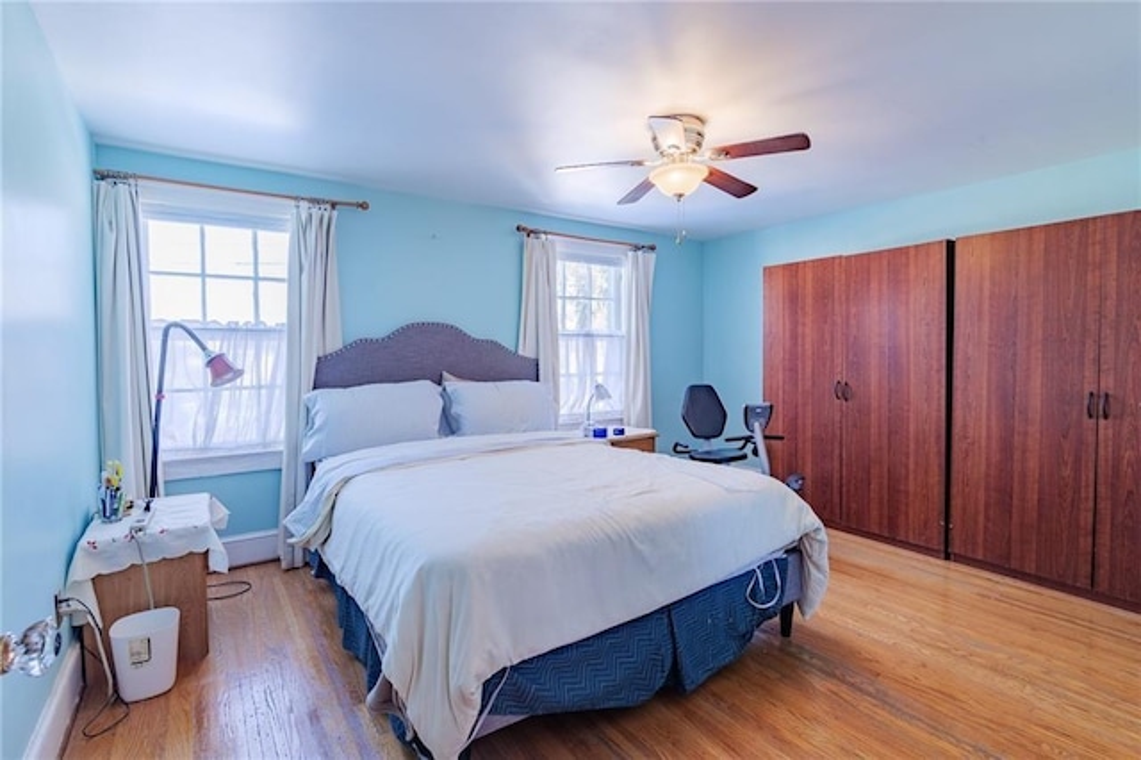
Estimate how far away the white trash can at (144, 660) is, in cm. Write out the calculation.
Edge pixels: (144, 610), (144, 700)
Actual size ≈ 33.3 cm
Size in pixels = 700 − 610 = 90 px
Focal length ≈ 550 px
Distance = focal length × actual size / size in pixels = 550 × 33.3 / 90 = 203.5 cm
